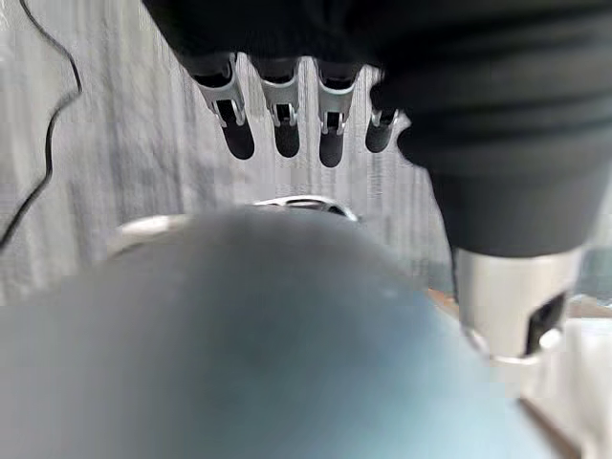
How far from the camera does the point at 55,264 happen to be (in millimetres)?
601

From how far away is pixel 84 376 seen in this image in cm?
9.0

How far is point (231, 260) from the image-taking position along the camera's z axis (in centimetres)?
13.0

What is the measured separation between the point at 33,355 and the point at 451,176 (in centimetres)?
14.1

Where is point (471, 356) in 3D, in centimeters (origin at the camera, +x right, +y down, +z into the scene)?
(5.0, 3.7, 9.1)

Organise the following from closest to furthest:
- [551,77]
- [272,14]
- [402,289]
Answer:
[551,77] < [272,14] < [402,289]

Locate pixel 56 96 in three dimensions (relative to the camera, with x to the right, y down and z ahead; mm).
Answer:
(-523, -290, 586)

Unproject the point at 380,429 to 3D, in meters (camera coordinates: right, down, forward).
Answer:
(0.018, 0.052, 0.079)

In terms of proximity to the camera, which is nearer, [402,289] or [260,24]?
[260,24]

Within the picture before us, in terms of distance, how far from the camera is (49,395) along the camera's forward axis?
0.086 metres

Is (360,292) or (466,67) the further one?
(360,292)

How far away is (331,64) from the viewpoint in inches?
4.78

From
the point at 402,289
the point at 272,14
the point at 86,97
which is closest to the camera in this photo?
the point at 272,14

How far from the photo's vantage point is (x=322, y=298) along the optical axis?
113 mm

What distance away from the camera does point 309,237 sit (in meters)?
0.145

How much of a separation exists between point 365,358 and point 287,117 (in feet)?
0.456

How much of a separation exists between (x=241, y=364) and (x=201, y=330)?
0.068ft

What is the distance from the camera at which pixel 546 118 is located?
2.06 inches

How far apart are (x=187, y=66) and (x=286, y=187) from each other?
59.7 centimetres

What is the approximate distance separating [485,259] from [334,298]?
0.184 feet

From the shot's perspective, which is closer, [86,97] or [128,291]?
[128,291]

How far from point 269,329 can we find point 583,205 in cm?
9.2

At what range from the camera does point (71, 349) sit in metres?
0.099
